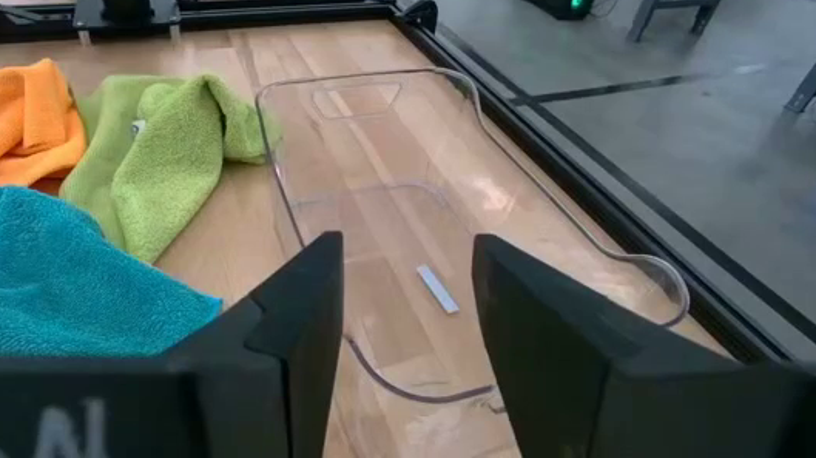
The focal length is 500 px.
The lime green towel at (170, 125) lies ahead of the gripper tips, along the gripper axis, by 30.3 cm.
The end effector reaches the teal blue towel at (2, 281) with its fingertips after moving 23.8 cm left, 11.6 cm down and 17.4 cm forward.
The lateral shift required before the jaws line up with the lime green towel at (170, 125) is 16.8 cm left.
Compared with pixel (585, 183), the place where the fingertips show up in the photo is lower.
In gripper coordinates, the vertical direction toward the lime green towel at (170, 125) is down.
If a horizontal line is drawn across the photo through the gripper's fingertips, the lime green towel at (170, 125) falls above it.
